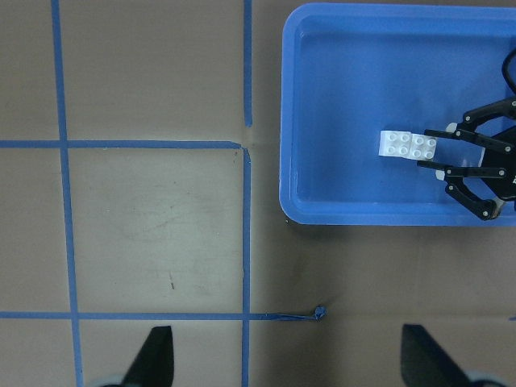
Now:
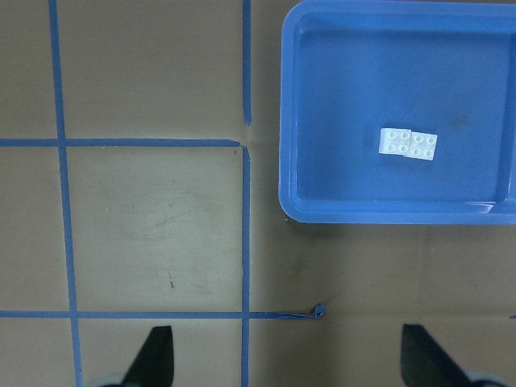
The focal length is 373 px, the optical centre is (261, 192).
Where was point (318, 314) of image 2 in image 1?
[319, 315]
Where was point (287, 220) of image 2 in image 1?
[287, 222]
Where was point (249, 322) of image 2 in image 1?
[249, 324]
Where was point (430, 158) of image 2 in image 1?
[431, 160]
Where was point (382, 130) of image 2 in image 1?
[382, 132]
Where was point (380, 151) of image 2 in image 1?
[380, 153]
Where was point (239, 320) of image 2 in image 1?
[240, 321]
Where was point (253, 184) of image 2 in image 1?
[254, 185]
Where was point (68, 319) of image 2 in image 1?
[69, 320]
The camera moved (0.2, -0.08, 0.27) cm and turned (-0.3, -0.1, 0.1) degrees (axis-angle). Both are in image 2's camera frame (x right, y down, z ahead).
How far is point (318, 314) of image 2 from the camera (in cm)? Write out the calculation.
Match in image 1: (319, 315)
Lens distortion: small
Without the rotation = (319, 315) rotated by (0.3, 0.1, -0.1) degrees = (320, 313)
Shift in x = 320 - 318 = 2 px, too small to triangulate
Depth by eye ≈ 52.6 cm
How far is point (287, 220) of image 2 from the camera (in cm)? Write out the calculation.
Match in image 1: (287, 222)
Lens distortion: small
Without the rotation = (287, 222) rotated by (0.3, 0.1, -0.1) degrees = (288, 220)
Shift in x = 288 - 287 = 1 px, too small to triangulate
Depth by eye ≈ 50.8 cm
